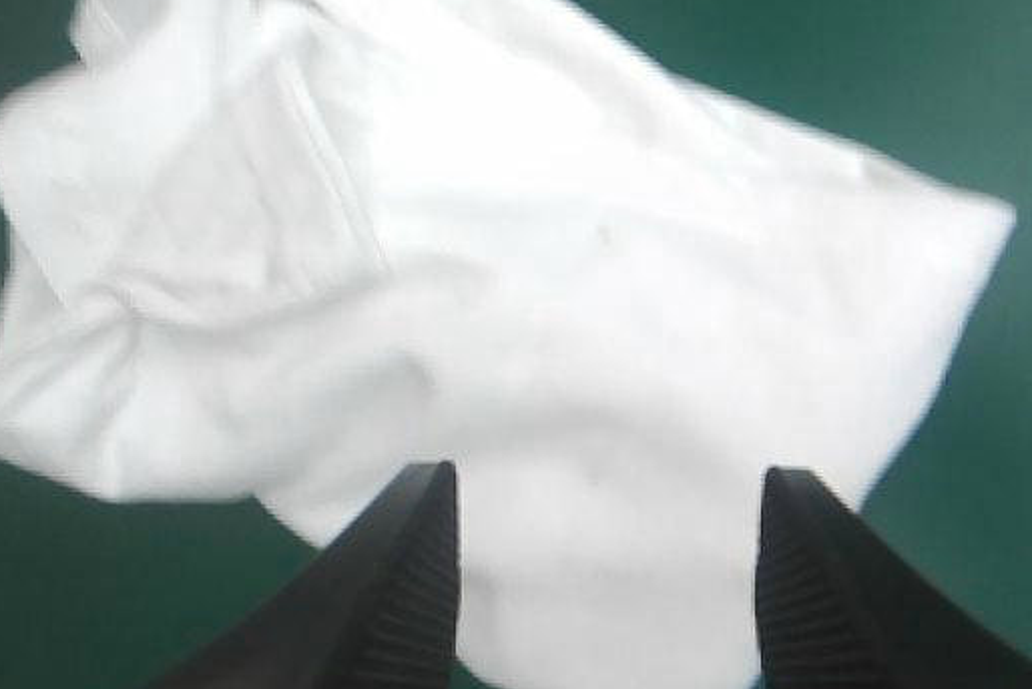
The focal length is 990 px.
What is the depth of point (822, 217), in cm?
26.3
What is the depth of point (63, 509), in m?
0.339
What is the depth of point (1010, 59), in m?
0.253
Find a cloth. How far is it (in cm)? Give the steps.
Position in the image: (360, 211)
Edges: (316, 543), (585, 17)
Span in the image = sqrt((585 - 316)^2 + (543 - 17)^2) = 591 px
Physical span ≈ 17.3 cm
Distance = focal length * physical span / span in the image = 990 * 17.3 / 591 = 29.0 cm
